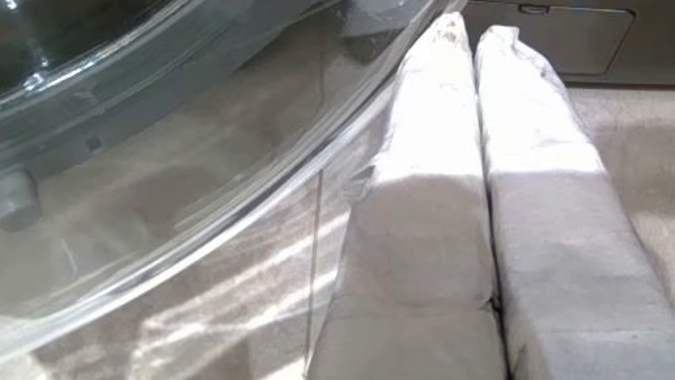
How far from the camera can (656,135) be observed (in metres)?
0.763

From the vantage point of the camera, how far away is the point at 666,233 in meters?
0.733

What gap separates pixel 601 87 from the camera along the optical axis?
769mm

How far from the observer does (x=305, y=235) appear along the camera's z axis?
29.47 inches

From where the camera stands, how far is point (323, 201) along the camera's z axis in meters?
0.759

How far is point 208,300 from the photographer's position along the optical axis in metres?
0.734

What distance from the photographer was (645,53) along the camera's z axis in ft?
2.300
